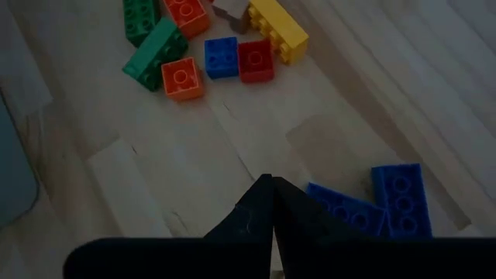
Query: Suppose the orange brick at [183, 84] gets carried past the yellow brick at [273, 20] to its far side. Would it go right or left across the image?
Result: Right.
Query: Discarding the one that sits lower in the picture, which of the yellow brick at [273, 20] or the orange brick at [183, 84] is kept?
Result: The yellow brick.
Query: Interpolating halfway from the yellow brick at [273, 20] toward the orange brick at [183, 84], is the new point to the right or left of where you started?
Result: Left.
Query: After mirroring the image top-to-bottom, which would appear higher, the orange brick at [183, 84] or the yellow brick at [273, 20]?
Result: The orange brick.
